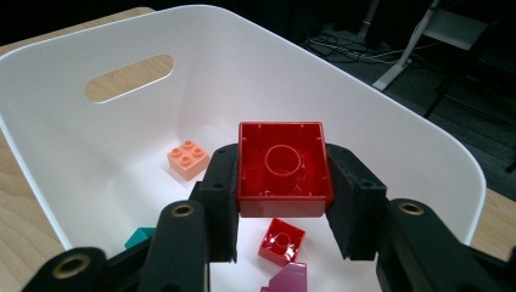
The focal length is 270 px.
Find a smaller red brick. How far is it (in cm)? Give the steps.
Pixel: (280, 240)
Opposite edges: (273, 262), (290, 224)
Span in the image = √((290 − 273)² + (262 − 224)²) = 42 px
Actual span ≈ 3.5 cm
Distance = focal length × actual span ÷ span in the image = 270 × 3.5 ÷ 42 = 22.5 cm
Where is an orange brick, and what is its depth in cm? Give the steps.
Pixel: (188, 159)
Opposite edges: (174, 170), (202, 148)
Span in the image = √((202 − 174)² + (170 − 148)²) = 36 px
Actual span ≈ 3.7 cm
Distance = focal length × actual span ÷ span in the image = 270 × 3.7 ÷ 36 = 27.8 cm
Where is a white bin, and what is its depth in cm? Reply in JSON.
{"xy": [376, 104], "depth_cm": 17.6}
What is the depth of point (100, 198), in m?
0.249
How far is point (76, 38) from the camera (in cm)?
18.7
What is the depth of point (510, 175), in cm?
120.1
